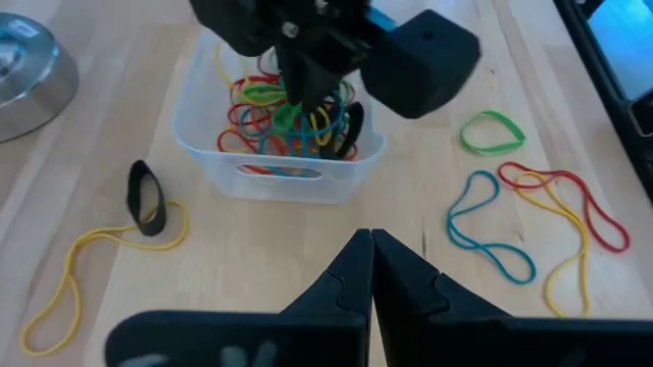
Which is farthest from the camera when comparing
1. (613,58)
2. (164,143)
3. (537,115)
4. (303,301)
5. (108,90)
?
(613,58)

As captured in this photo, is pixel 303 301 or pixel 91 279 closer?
pixel 303 301

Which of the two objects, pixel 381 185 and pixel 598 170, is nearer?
pixel 381 185

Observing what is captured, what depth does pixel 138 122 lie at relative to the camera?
30.1 cm

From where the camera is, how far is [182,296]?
0.773ft

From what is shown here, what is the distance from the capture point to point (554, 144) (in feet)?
1.10

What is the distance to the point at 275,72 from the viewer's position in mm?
337

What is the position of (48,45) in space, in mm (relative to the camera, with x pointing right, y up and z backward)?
(-251, 127, -292)

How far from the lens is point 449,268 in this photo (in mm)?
263

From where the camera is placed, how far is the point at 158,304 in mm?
232

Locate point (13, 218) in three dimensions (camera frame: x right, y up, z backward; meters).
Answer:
(-0.242, -0.024, -0.251)

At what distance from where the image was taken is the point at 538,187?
307 mm

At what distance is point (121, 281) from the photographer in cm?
23.7

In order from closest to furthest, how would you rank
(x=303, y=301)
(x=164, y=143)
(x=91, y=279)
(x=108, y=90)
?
(x=303, y=301)
(x=91, y=279)
(x=164, y=143)
(x=108, y=90)

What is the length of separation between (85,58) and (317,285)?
39.0cm

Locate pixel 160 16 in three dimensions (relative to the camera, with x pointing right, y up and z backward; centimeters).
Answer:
(-19.1, 19.3, -37.0)

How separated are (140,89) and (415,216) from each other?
28.8 centimetres

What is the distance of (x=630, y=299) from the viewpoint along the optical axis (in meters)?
0.27

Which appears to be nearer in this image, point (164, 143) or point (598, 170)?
point (164, 143)

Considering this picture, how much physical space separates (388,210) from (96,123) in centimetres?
27.3

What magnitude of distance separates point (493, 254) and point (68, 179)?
356mm

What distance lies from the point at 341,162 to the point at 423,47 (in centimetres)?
8.3

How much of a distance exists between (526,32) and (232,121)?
0.39 m
